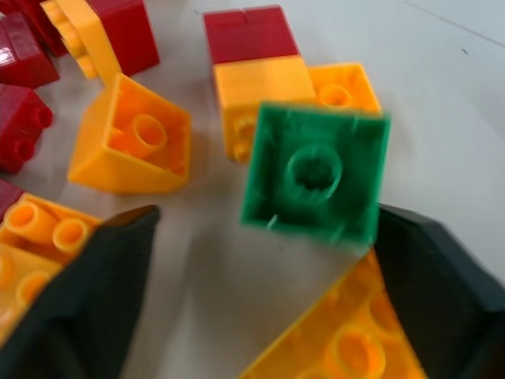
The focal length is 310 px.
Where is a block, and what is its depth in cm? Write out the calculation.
Location: (134, 138)
Opposite edges: (82, 123), (189, 154)
Apparent size = √((189 - 82)² + (154 - 123)²) = 111 px
True size ≈ 3.9 cm
Distance = focal length × true size / apparent size = 310 × 3.9 / 111 = 10.9 cm
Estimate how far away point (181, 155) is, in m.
0.11
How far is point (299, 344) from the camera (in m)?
0.08
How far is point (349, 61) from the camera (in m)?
0.15
